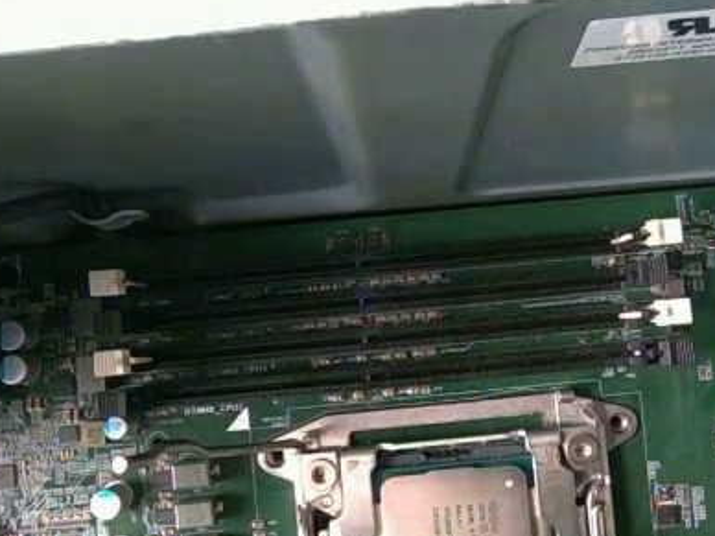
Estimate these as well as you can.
Need to know how much deeper the point at [446, 337] is than the point at [610, 32]. [centimetres] Just the number. 10.4
For this image, determine the depth of the point at [70, 199]. [centimetres] Just the number. 17.3
Could you work out the distance between the cpu cover at [332, 527] and the point at [32, 367]? [centimetres] Just the number. 9.1
In this photo, does the cpu cover at [332, 527] lie less than 11 cm from the point the shot was taken from? (Y/N) N
How much distance separates the camera from the point at [32, 367]? [centimetres] Just the number. 20.2
Can you tell how far the point at [321, 244] is from the camera? [centimetres] Just the number. 20.3
Measure how far the point at [610, 32] and the point at [70, 199] are from each other. [centimetres] Just the number. 12.8
what is distance of the point at [660, 214] to the camera
[centimetres] Just the number. 19.6
